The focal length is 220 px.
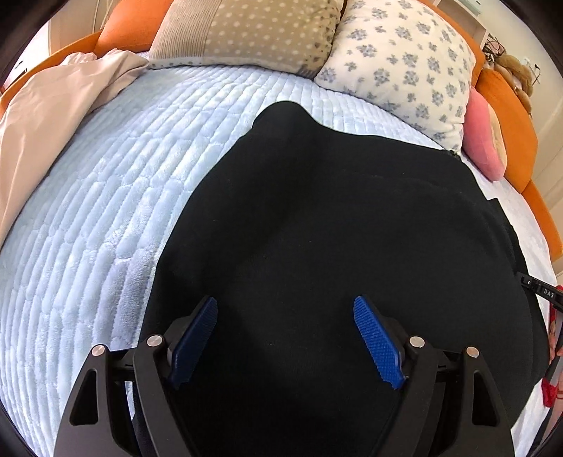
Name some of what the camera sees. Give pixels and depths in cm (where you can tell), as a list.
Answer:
- light blue bedspread (98,218): 12.8 cm
- large black garment (334,229): 14.3 cm
- dotted beige pillow (246,31)
- floral white pillow (404,59)
- pink cushion (485,137)
- beige sheet (46,105)

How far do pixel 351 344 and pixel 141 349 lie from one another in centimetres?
10.6

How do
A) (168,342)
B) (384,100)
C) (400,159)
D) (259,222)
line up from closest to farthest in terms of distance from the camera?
(168,342), (259,222), (400,159), (384,100)

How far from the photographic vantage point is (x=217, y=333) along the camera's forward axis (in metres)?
0.107

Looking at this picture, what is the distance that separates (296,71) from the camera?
0.342 metres

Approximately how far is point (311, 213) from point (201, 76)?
33.2 centimetres

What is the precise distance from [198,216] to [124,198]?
8.5 centimetres

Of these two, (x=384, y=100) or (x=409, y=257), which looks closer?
(x=409, y=257)

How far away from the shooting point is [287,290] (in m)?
0.122

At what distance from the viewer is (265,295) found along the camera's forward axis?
11.9 cm

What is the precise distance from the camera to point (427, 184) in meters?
0.165

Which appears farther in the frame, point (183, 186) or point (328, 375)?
point (183, 186)

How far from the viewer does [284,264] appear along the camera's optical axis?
0.420ft

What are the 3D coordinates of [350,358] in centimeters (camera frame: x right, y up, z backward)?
(3.8, -6.5, -10.6)

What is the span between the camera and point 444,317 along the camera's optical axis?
4.49 inches

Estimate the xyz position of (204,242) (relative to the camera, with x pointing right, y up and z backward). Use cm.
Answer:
(-4.5, 0.0, -11.8)

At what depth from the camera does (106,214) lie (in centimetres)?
13.1

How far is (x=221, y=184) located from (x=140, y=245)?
7.3 cm
